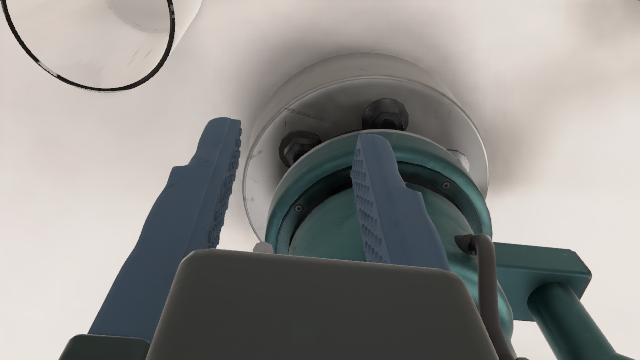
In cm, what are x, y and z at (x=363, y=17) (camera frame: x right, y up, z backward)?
(2.5, 9.5, -27.6)

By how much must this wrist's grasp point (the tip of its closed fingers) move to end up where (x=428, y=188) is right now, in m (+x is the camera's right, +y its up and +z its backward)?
(0.058, -0.015, -0.050)

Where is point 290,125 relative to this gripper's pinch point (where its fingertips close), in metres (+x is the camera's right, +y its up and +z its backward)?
(-0.008, 0.018, -0.091)

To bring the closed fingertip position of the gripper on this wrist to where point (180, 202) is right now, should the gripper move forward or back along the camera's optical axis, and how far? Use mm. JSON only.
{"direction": "back", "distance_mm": 56}

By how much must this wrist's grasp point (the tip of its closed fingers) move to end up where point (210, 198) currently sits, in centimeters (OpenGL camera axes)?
(-1.9, -1.6, 5.1)

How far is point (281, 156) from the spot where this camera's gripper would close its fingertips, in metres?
0.099

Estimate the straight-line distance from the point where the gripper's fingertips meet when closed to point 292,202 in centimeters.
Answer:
5.6

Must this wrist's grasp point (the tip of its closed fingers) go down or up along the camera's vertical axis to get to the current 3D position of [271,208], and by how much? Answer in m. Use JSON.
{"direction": "down", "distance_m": 0.025}

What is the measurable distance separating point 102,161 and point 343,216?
200mm

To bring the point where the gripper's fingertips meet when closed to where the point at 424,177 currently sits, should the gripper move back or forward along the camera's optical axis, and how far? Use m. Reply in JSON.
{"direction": "forward", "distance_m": 0.045}

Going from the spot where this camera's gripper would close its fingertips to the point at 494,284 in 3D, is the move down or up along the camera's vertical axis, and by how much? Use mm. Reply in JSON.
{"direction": "down", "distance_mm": 45}

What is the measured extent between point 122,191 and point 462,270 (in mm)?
248

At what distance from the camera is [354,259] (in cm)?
17.2

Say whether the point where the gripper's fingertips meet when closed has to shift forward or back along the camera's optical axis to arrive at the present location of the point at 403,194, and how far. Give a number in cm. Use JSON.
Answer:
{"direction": "back", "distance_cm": 3.8}

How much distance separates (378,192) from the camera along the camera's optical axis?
131 millimetres

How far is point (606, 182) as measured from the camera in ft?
1.106

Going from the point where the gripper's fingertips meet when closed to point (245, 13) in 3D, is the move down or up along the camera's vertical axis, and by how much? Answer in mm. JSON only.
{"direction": "up", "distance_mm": 85}

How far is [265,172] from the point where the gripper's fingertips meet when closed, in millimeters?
107

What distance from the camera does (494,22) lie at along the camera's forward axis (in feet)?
0.918

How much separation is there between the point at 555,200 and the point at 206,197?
0.990ft
